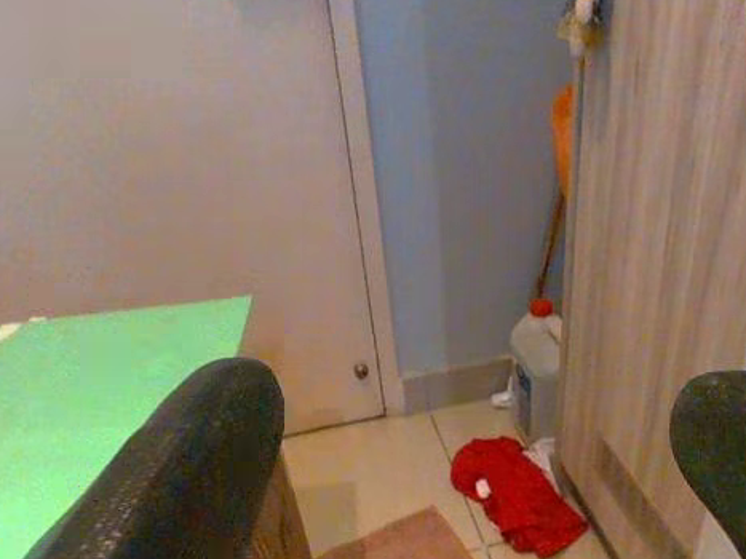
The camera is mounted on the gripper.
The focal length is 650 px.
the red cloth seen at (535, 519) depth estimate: 99.3 cm.
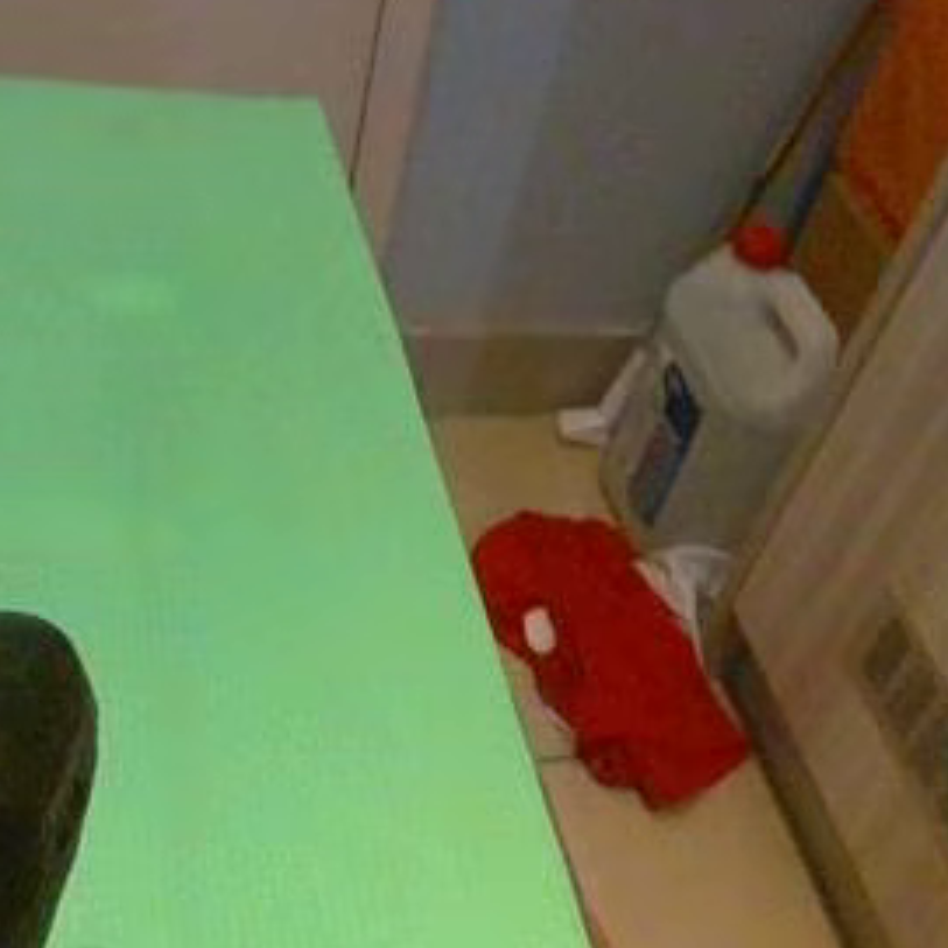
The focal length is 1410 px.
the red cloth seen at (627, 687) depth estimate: 98.0 cm.
